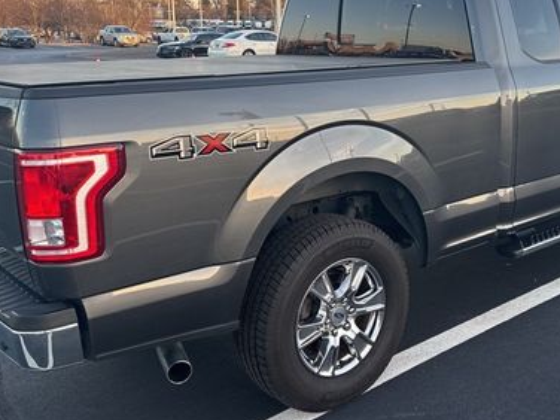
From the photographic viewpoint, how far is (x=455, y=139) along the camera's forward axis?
3.23 metres

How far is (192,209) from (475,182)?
1.64m

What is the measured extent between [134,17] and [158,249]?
2897 inches

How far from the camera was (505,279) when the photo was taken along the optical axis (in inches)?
174

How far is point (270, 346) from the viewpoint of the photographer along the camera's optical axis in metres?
2.76

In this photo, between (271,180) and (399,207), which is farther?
(399,207)

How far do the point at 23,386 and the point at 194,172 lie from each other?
1.67m

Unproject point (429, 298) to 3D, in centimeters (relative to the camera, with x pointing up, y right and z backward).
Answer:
(-56, 94, -419)

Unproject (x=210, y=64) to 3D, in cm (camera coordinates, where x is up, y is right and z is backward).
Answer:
(78, -37, -356)

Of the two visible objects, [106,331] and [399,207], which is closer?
[106,331]

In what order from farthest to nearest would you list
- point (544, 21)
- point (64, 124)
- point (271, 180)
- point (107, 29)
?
point (107, 29), point (544, 21), point (271, 180), point (64, 124)

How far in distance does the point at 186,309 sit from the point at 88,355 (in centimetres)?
37

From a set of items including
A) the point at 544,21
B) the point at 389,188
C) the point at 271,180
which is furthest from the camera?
the point at 544,21

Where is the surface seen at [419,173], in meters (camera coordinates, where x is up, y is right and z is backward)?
(0.17, 0.66, -3.10)

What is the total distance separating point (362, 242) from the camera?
2.94 meters

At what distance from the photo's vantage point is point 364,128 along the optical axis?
114 inches

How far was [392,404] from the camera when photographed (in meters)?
3.06

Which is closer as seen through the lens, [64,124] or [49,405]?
[64,124]

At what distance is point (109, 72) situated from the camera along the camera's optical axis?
2965 millimetres

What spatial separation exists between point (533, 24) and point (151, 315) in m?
2.72

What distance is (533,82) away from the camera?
3545 millimetres

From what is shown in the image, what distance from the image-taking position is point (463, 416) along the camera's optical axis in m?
2.93

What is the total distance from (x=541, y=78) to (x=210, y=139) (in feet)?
6.95
